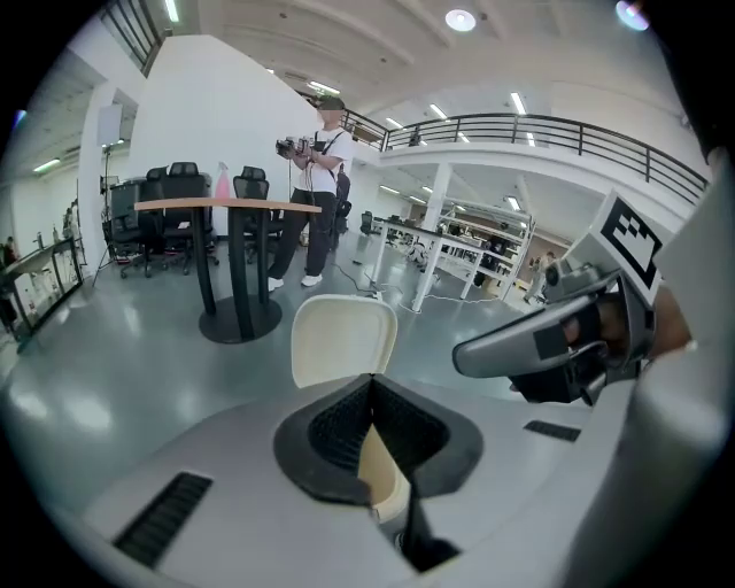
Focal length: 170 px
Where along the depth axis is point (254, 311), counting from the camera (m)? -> 1.07
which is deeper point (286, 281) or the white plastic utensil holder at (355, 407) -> No white plastic utensil holder visible.
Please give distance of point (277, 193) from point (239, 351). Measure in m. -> 2.63
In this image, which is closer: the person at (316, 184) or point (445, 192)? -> person at (316, 184)
